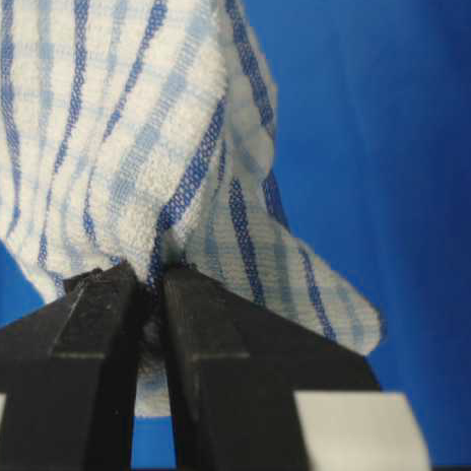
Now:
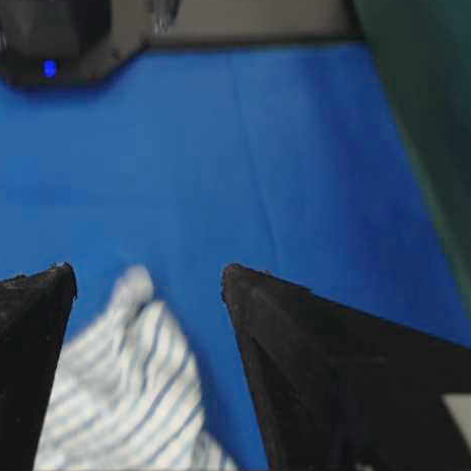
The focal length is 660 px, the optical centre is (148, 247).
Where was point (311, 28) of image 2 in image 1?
out of view
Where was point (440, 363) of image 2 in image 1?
on the gripper
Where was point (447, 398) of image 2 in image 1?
on the gripper
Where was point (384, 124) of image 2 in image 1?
out of view
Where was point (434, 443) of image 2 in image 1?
on the gripper
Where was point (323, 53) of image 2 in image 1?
out of view
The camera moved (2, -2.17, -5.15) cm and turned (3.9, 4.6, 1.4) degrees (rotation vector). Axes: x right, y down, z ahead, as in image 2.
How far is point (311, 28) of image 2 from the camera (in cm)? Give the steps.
Match in image 1: out of view, so can't triangulate
Estimated depth ≈ 51.6 cm
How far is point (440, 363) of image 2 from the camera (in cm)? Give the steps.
Match in image 1: it moves with the camera, so can't triangulate
Estimated depth ≈ 8.4 cm
